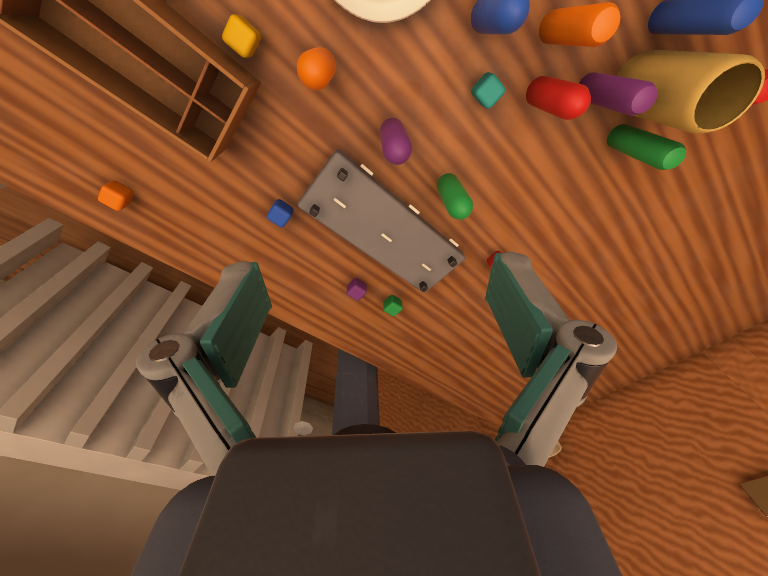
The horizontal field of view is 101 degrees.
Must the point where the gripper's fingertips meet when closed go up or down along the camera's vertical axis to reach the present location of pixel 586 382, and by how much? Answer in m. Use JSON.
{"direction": "down", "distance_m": 0.031}

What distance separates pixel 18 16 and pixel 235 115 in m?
0.189

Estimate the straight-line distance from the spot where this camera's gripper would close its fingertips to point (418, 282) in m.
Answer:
0.364

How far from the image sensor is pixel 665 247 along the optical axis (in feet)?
1.657

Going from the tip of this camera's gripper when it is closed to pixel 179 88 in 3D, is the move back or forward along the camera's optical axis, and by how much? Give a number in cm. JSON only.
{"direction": "forward", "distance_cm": 16.6}

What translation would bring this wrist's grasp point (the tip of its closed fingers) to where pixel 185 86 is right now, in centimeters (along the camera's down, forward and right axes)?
(-19.6, 17.5, -19.4)

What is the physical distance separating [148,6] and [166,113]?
95 mm

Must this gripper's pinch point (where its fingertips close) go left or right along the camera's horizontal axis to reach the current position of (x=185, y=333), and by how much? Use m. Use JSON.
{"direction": "left", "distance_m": 0.059}

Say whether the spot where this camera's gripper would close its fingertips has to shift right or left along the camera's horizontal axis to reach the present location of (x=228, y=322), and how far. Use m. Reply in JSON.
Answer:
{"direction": "left", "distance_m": 0.048}

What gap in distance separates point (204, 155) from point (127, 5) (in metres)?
0.137

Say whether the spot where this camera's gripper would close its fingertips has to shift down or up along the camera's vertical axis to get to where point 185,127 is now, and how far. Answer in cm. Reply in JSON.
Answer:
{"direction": "up", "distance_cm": 16.7}

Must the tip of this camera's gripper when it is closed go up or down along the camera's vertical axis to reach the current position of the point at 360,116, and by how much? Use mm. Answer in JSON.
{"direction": "up", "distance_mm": 195}

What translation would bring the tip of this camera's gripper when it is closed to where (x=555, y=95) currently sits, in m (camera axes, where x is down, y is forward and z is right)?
(-0.183, 0.168, 0.169)

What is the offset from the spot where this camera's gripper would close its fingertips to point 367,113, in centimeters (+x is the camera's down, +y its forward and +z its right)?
(-19.8, 22.6, -1.6)

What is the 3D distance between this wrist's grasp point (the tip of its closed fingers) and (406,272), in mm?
348

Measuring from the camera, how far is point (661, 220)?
0.473 metres

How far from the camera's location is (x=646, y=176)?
428mm

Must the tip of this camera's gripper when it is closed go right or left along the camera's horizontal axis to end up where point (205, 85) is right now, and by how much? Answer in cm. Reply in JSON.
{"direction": "left", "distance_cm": 17.6}

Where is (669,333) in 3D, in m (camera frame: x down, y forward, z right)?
(0.093, 0.642, 0.583)

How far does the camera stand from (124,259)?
1.289 metres
